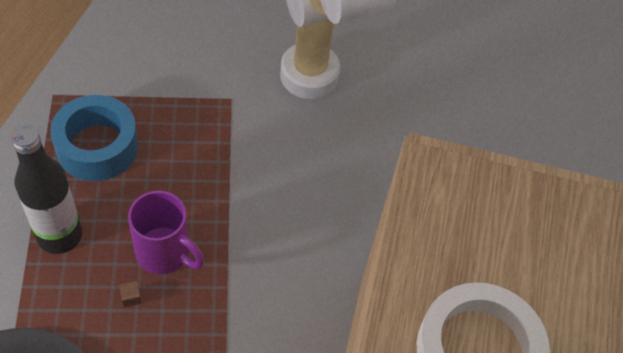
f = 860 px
How far away does the bottle at (45,193) sit from the point where this was shot? Use m. Just the number.
1.010
Tell me how far into the scene the block at (130,294) sits, measured from the camera. Use m. Just the number.
1.083
How far off is pixel (319,76) from whoever took this picture? Use m. Just the number.
1.282
What's the range from the camera to the mug at (158,223)? Use m. Just the number.
1.148
Of the two, pixel (463,11) and pixel (30,72), which is closest to the camera?
pixel (463,11)
What distance separates pixel (564,234) from the camera? Use m. Just the number.
0.806
Check which of pixel (436,342) and pixel (590,170) is farther from the camera.
pixel (590,170)
What distance is there between the block at (130,294) and pixel (564,234)? Use m. Just the number.
0.551
